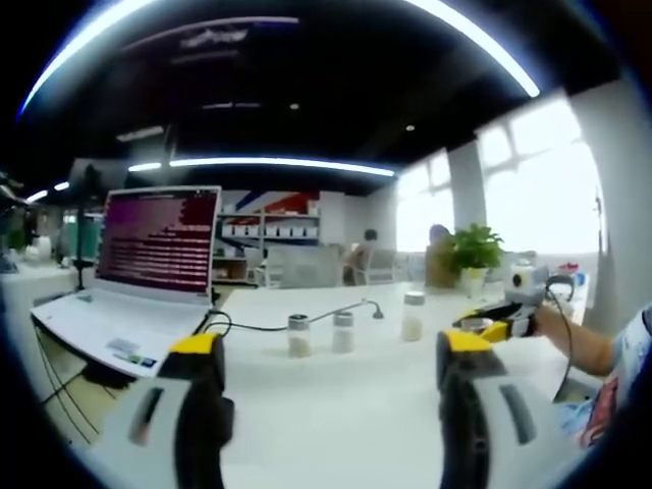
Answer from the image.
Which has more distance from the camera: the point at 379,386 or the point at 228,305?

The point at 228,305.

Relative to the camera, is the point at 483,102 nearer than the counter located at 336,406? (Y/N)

N

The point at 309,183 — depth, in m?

5.42 m, roughly.

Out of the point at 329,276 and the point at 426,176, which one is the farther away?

The point at 426,176, I'd say.

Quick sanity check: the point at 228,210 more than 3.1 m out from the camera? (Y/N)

Y

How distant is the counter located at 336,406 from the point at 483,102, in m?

roughly 3.23 m

